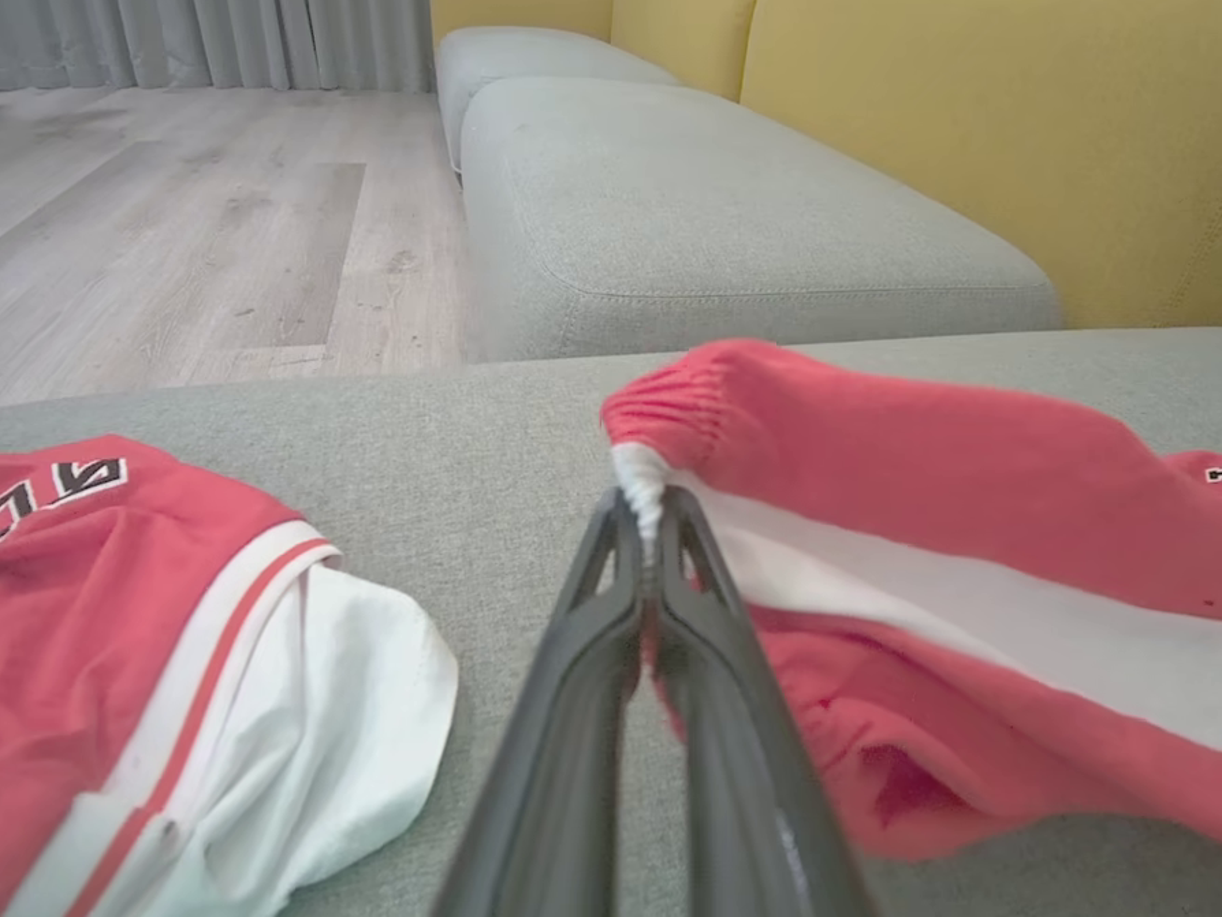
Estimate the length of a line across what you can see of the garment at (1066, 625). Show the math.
Physical span ≈ 7.6 cm
Endpoints: (1029, 822), (1106, 415)
Span in the image = √((1106 - 1029)² + (822 - 415)²) = 414 px
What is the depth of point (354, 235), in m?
1.533
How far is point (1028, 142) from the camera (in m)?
0.776
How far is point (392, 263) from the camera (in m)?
1.418
